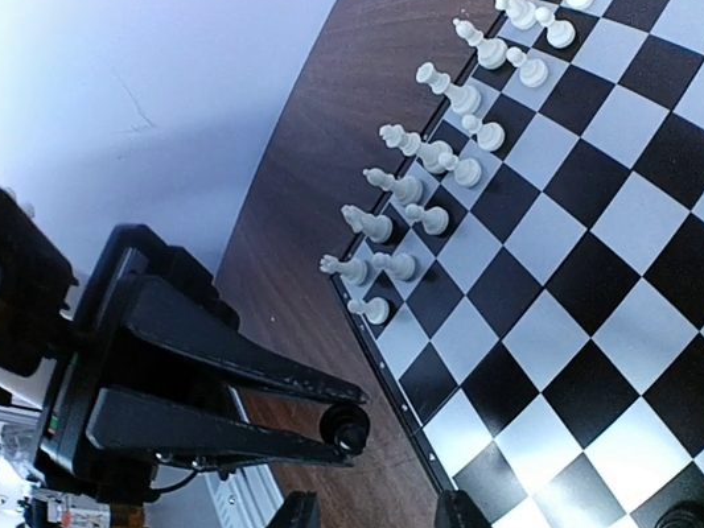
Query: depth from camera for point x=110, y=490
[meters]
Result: That's 0.128 m.
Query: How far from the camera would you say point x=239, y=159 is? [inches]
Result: Close to 23.7 in.
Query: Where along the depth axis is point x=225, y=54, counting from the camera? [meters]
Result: It's roughly 0.527 m from the lens.
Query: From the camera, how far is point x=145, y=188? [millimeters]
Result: The camera is 566 mm from point x=145, y=188.
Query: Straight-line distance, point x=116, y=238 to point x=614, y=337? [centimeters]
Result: About 19.1 cm, straight-line.
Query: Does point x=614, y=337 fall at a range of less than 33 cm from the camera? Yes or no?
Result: Yes
